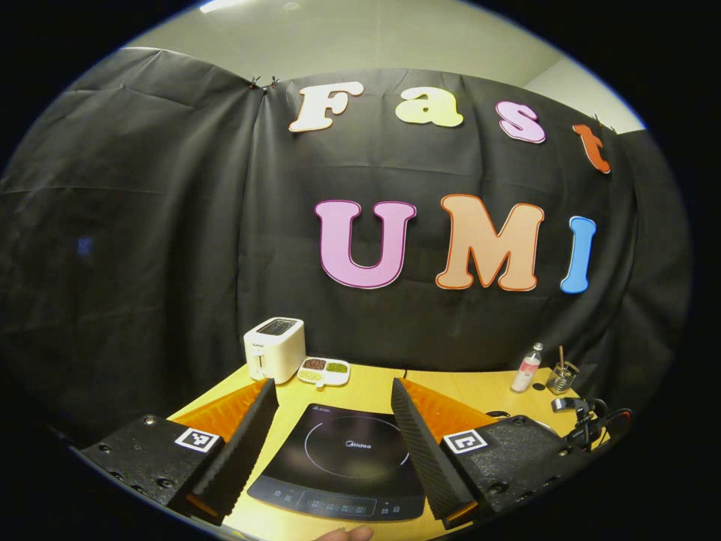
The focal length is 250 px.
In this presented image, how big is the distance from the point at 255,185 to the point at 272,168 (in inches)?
3.77

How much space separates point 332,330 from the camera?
784mm

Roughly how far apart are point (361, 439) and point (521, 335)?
0.644 meters

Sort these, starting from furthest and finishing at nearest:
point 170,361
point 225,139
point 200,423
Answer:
1. point 225,139
2. point 170,361
3. point 200,423

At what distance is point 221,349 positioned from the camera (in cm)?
73.6

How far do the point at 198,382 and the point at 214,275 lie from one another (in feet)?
1.496

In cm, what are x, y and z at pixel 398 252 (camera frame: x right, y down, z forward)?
(11.5, -6.3, 71.5)

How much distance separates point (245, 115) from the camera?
743mm

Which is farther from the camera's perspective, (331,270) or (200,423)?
(331,270)

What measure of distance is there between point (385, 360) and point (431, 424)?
2.382 feet

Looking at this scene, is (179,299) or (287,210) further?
(287,210)

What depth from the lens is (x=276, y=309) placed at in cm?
81.3

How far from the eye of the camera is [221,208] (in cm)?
72.1

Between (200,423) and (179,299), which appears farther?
(179,299)

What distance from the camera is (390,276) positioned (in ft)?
2.393

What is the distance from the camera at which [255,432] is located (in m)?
0.086

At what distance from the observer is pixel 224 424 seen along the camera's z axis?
0.249 ft

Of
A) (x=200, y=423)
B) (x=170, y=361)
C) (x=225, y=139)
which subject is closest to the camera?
(x=200, y=423)

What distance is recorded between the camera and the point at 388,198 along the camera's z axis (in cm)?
70.9

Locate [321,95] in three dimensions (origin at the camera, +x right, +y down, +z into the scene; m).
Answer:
(-0.132, -0.822, 0.733)

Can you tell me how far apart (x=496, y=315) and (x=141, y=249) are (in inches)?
43.15

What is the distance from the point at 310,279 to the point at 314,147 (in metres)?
0.536

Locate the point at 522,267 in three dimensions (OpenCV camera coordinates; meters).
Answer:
(0.513, -0.012, 0.634)
